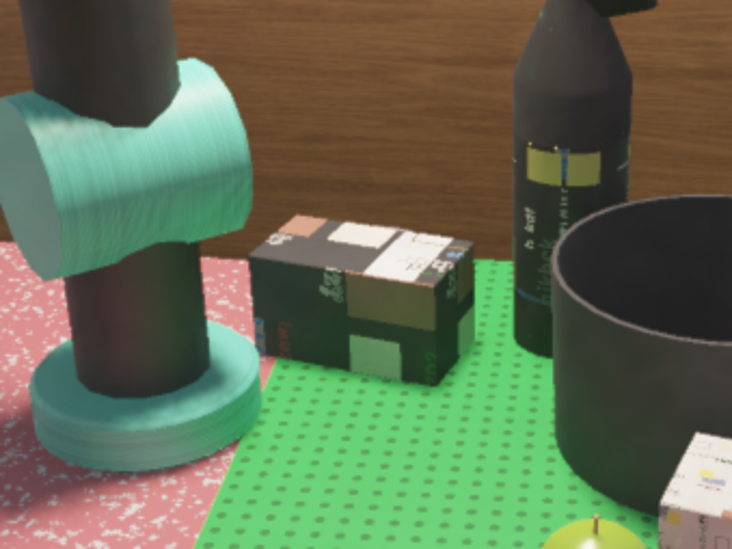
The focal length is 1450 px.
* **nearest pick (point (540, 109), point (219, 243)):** point (540, 109)
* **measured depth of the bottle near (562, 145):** 89.3 centimetres
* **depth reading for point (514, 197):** 93.9 centimetres
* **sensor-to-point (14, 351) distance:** 100.7 centimetres
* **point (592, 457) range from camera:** 81.5 centimetres
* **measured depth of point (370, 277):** 92.0 centimetres
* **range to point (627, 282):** 92.1 centimetres
